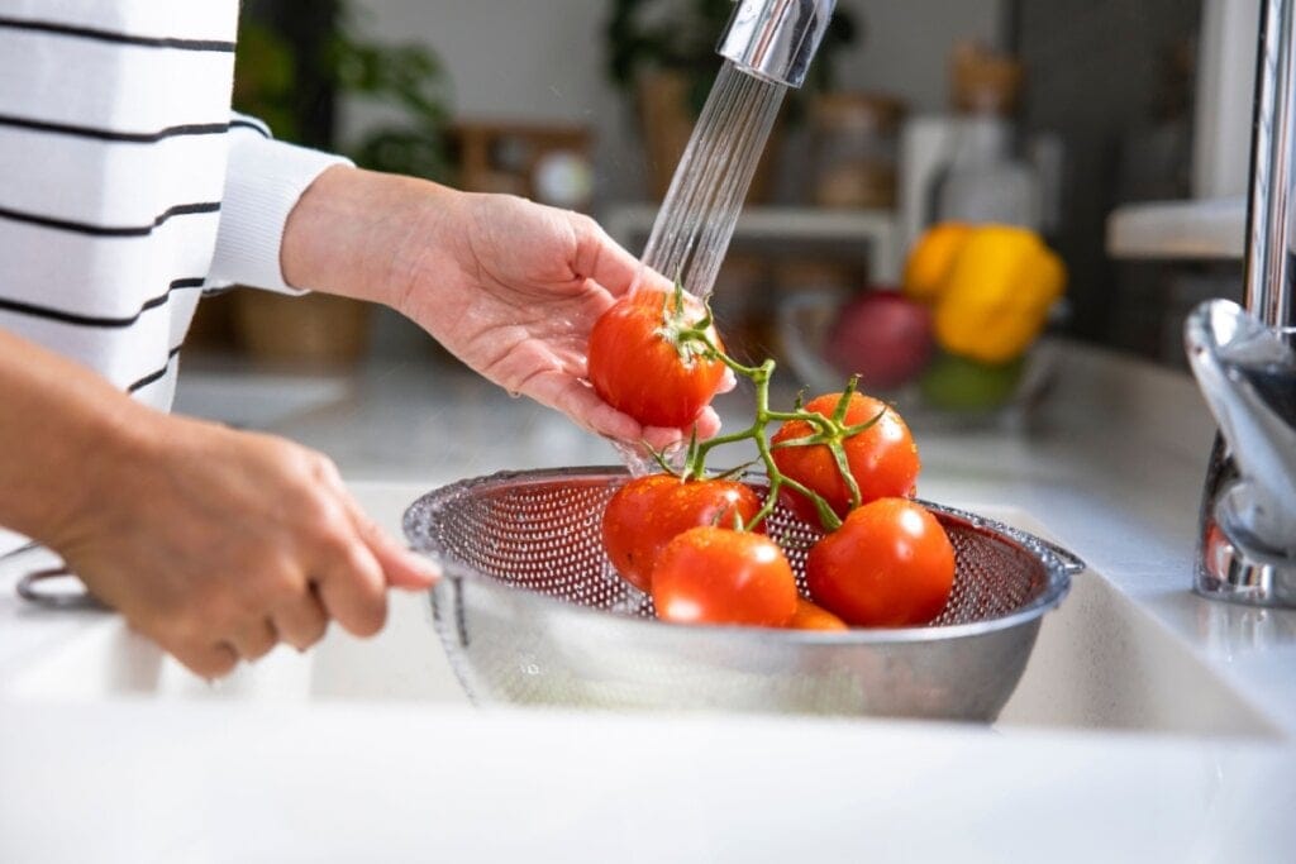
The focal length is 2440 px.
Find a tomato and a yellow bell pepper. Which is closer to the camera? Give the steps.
Tomato: at (666, 519), depth ≈ 85.0 cm
Yellow bell pepper: at (996, 294), depth ≈ 165.4 cm
Depths: 85.0 < 165.4
Closer to the camera: tomato
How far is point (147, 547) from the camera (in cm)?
73.7
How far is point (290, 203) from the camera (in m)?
1.09
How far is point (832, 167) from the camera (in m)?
2.23
